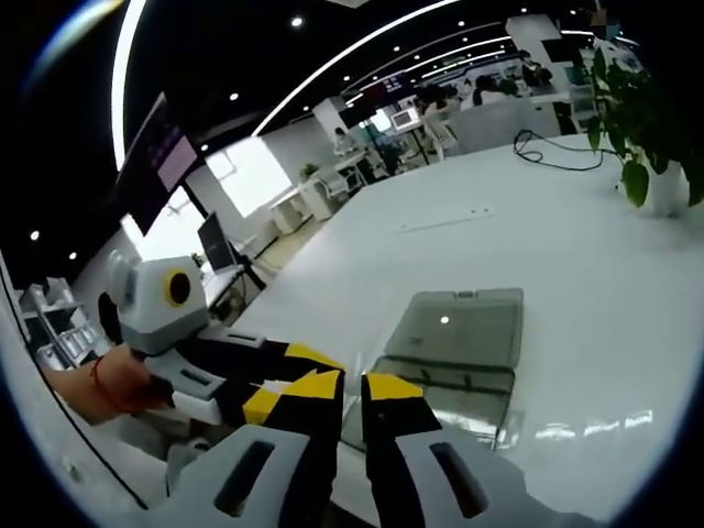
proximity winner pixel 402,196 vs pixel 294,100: pixel 402,196
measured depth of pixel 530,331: 0.7 feet
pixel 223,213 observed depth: 14.2 feet
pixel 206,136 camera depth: 11.5 feet
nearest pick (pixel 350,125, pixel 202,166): pixel 350,125
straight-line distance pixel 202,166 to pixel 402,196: 16.6 feet
